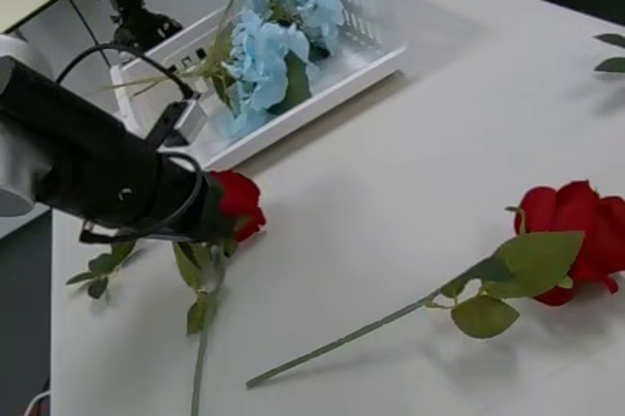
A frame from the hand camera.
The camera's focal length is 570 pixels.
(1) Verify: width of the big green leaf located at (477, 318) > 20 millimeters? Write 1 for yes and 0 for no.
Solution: 1
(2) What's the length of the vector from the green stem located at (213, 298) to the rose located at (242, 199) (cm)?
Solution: 11.0 centimeters
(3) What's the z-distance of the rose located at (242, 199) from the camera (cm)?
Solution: 60.0 centimeters
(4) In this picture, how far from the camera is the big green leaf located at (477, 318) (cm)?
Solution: 38.9 centimeters
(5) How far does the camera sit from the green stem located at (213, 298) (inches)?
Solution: 23.0 inches
